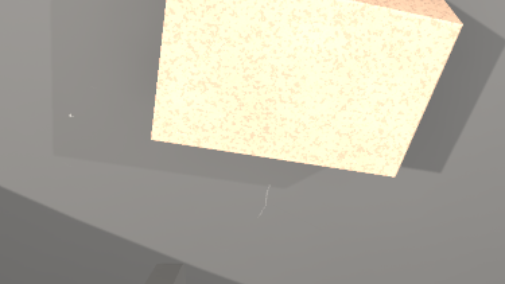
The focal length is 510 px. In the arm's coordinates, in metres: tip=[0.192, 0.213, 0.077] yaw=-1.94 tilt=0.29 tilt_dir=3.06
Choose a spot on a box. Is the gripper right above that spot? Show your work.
Box: at (295, 61)
Spot straight below the gripper: (318, 48)
Gap right in the picture: about -0.009 m
Gap up in the picture: about -0.005 m
Picture right, in the arm's axes = (cos(yaw), sin(yaw)) = (cos(-1.94), sin(-1.94)) = (-0.361, -0.933)
Picture up, in the arm's axes = (-sin(yaw), cos(yaw)) = (0.933, -0.361)
Move = gap right * picture right + gap up * picture up = -0.009 * (-0.361, -0.933) + (-0.005) * (0.933, -0.361) = (-0.001, 0.010) m
New position = tip + move = (0.192, 0.213) + (-0.001, 0.010) = (0.191, 0.223) m
Distance to move = sqrt((-0.001)^2 + 0.010^2) = 0.010 m
Lined up (within 0.02 m)? 0.010 < 0.02, so yes
